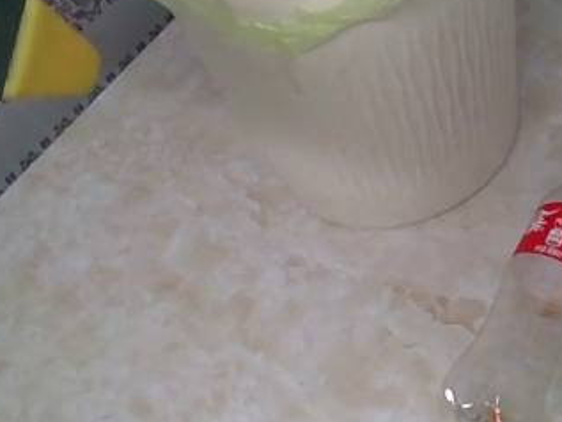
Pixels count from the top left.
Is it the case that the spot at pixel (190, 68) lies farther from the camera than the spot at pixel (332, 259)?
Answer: yes
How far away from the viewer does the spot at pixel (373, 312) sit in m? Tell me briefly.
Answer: It's 0.527 m away.
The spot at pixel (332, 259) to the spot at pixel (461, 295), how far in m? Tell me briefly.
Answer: Estimated: 0.113 m.
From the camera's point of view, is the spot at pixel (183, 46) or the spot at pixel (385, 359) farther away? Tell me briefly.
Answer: Probably the spot at pixel (183, 46).
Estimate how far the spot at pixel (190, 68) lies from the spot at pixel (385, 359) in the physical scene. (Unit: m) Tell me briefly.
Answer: My estimate is 0.446 m.
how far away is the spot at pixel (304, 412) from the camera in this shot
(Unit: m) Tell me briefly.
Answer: Maybe 0.497 m.
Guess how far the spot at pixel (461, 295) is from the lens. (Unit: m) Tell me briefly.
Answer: Roughly 0.510 m from the viewpoint.
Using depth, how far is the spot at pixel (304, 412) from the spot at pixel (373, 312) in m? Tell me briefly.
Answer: Best guess: 0.091 m.
